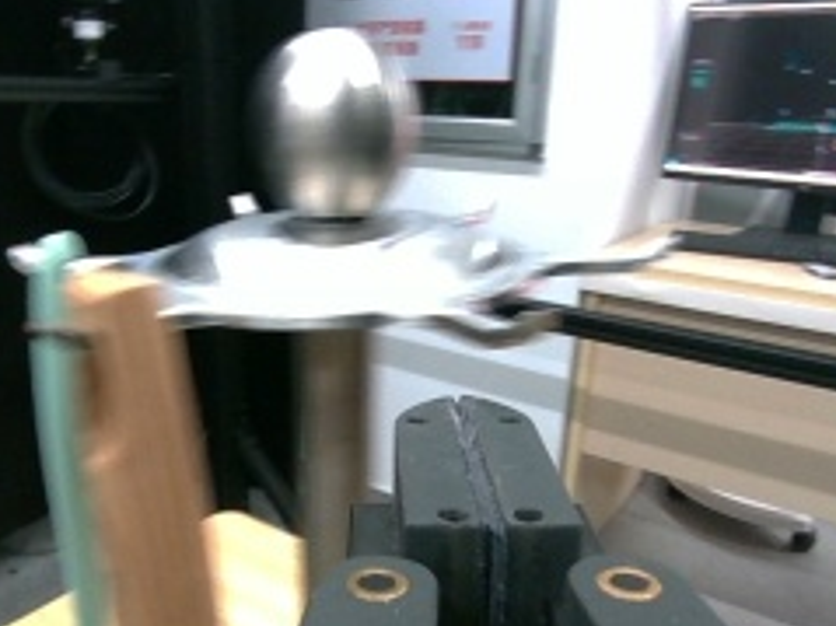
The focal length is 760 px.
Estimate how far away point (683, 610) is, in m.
0.065
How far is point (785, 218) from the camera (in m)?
1.866
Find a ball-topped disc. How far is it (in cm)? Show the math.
Position in the image: (337, 96)
Endpoints: (260, 124), (414, 124)
Size in the image = 414 - 260 = 154 px
True size ≈ 2.9 cm
Distance from the camera = focal length × true size / size in the image = 760 × 2.9 / 154 = 14.3 cm
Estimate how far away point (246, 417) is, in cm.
175.3
